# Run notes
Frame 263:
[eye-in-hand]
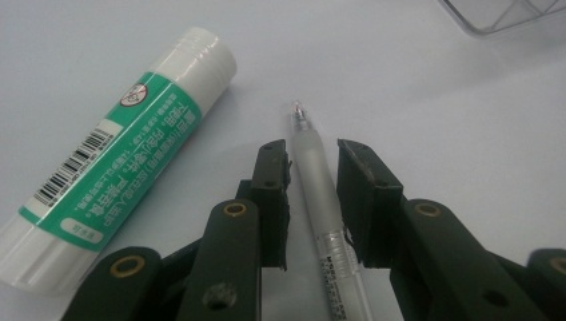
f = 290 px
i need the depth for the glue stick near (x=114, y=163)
That's 3.4 inches.
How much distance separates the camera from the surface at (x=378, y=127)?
4.9 inches.
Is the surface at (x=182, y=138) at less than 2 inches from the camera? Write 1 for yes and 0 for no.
0
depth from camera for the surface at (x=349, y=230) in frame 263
It's 3.4 inches away.
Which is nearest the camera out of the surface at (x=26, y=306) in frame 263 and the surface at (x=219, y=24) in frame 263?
the surface at (x=26, y=306) in frame 263
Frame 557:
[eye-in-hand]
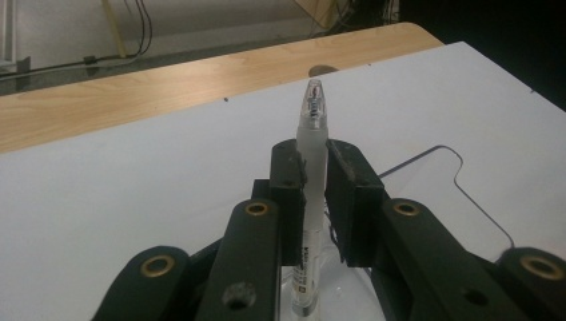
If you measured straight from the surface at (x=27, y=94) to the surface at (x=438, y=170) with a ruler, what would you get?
Around 17.0 inches, point to point.
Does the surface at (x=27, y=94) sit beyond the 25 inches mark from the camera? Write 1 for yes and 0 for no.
0
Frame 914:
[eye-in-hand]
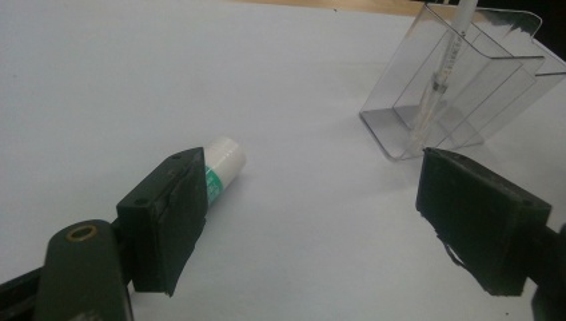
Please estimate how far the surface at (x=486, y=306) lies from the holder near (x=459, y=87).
About 5.5 inches.
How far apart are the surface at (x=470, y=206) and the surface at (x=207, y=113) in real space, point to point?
It comes to 7.4 inches.
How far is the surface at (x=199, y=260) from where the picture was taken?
6.2 inches, roughly.
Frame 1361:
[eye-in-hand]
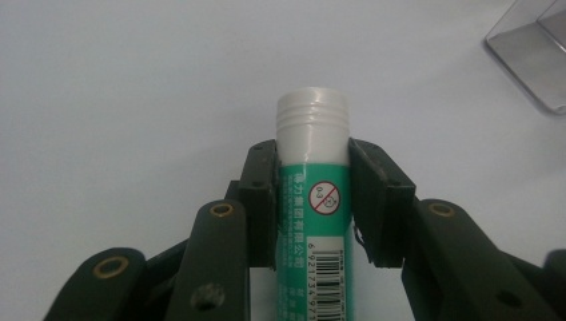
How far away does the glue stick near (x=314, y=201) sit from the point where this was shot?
About 3.6 inches.
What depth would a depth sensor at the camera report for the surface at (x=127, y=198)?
Depth: 4.9 inches.
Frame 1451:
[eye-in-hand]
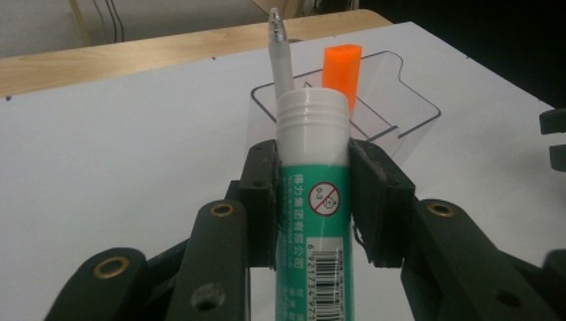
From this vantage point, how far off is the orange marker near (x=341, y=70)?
The camera is 6.8 inches from the orange marker near (x=341, y=70).
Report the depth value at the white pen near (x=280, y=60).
About 6.1 inches.
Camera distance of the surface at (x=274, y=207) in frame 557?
I'd say 2.9 inches.
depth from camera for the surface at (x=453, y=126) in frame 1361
That's 5.8 inches.
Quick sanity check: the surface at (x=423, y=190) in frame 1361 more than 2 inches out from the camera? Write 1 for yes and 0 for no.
1
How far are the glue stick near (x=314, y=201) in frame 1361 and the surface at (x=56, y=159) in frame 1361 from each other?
Best guess: 4.7 inches.
